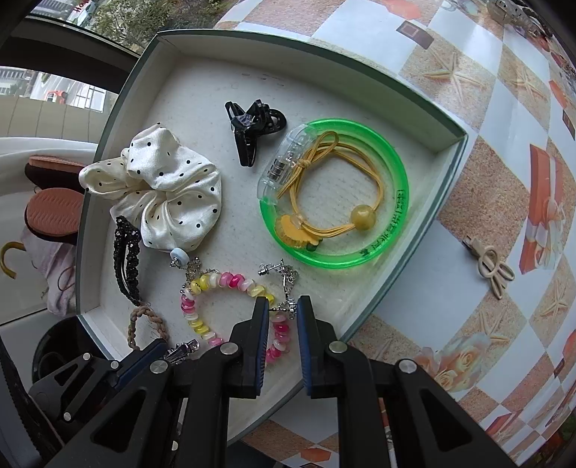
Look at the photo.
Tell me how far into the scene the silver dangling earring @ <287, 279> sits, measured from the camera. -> 13.2 cm
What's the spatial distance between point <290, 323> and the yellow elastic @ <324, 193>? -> 7.9 cm
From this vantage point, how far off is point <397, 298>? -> 12.2 cm
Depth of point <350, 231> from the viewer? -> 12.0 cm
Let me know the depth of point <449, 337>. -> 11.4 cm
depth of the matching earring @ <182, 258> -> 12.8 cm
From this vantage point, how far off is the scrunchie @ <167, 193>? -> 12.3 cm
